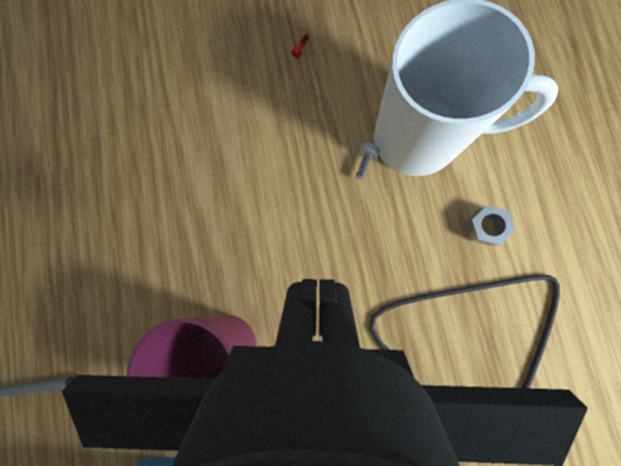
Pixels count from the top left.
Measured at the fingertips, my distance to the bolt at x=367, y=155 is 18.0 cm.
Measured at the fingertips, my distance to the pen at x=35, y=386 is 36.0 cm.
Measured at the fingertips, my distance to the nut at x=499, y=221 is 21.2 cm.
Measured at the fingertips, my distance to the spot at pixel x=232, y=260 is 17.6 cm.
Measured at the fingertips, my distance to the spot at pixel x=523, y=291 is 22.8 cm.
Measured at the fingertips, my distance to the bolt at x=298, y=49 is 27.8 cm.
